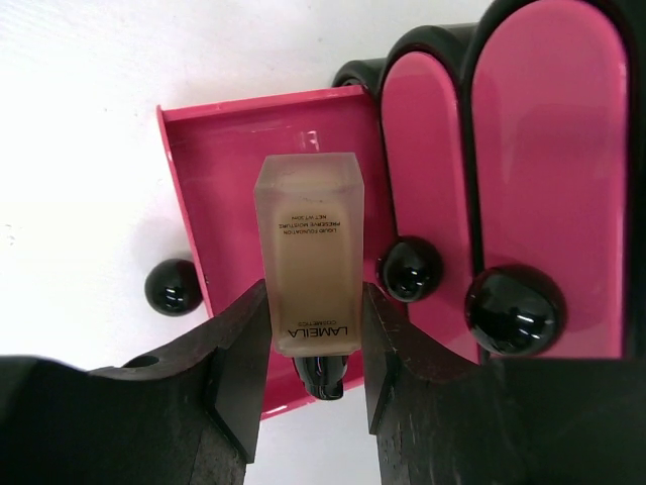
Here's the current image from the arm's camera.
(1) The open pink drawer at [227, 152] — depth?
[1] 38.6 centimetres [2] 22.0 centimetres
Solution: 2
(2) In terms of depth, which comes first from the camera: pixel [12, 254] or the tan square bottle at [309, 248]?
[1] pixel [12, 254] [2] the tan square bottle at [309, 248]
Solution: 2
(3) distance from camera to pixel [97, 307]?
[1] 2.4 centimetres [2] 5.0 centimetres [3] 21.1 centimetres [4] 10.3 centimetres
Solution: 3
(4) Can you tell if pixel [163, 33] is more than 35 centimetres away from the camera?
[1] No [2] Yes
Solution: 1
(5) Estimate, in the real 3D scene, the distance from the open pink drawer at [227, 152] to pixel [163, 33].
[1] 6.7 centimetres [2] 49.5 centimetres [3] 13.0 centimetres [4] 25.4 centimetres
Solution: 1
(6) In terms of distance to the camera, which is greater: pixel [528, 353] or pixel [75, 127]?
[1] pixel [75, 127] [2] pixel [528, 353]
Solution: 1
(7) I want to know how far pixel [110, 332] is from the camera.
[1] 21.6 centimetres [2] 11.9 centimetres
Solution: 1
(8) At what distance from the camera does pixel [510, 258] appear?
[1] 28.3 centimetres [2] 13.9 centimetres
Solution: 2
